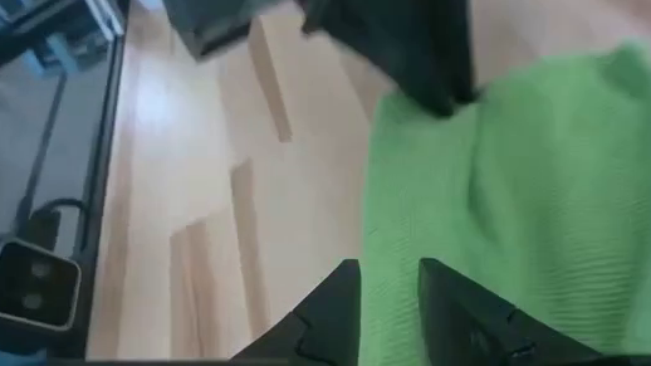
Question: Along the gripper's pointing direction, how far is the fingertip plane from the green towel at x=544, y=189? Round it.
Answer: Something like 6 cm.

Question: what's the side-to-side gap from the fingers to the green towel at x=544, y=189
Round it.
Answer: Estimate: 7 cm right.

